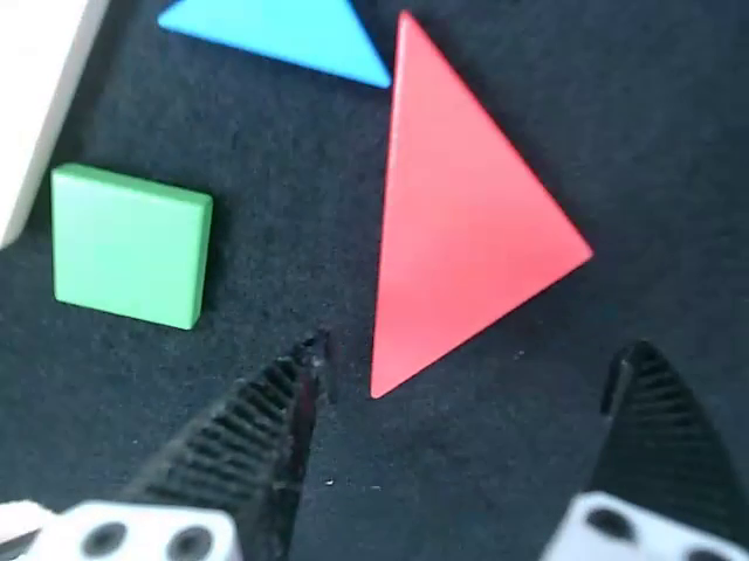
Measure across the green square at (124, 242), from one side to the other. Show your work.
Real size ~ 3.7 cm
Edge pixels: (110, 312), (139, 177)
Size in pixels = sqrt((139 - 110)**2 + (312 - 177)**2) = 138 px
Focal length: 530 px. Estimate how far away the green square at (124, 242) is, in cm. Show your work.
Distance = focal length * real size / size in pixels = 530 * 3.7 / 138 = 14.2 cm
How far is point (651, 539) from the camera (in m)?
0.070
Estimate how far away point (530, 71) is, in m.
0.116
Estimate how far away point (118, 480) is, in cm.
18.0
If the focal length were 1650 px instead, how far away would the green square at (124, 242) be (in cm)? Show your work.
Distance = focal length * real size / size in pixels = 1650 * 3.7 / 138 = 44.2 cm
